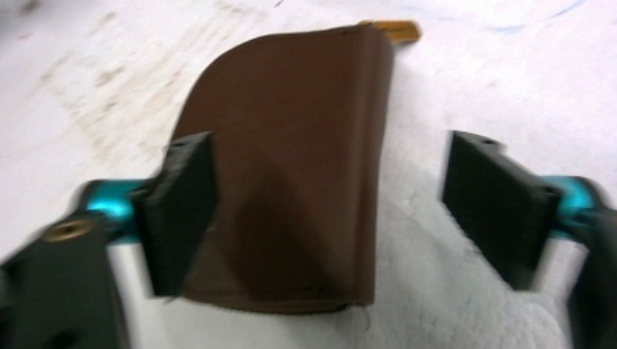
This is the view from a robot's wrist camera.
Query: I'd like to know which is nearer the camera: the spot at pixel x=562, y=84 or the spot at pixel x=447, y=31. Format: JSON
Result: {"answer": "spot at pixel x=562, y=84"}
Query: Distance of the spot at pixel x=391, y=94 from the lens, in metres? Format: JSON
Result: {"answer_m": 0.141}
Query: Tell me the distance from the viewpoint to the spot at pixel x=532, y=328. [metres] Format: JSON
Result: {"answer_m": 0.092}
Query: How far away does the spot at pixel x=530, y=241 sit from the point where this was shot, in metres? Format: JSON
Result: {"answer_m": 0.068}
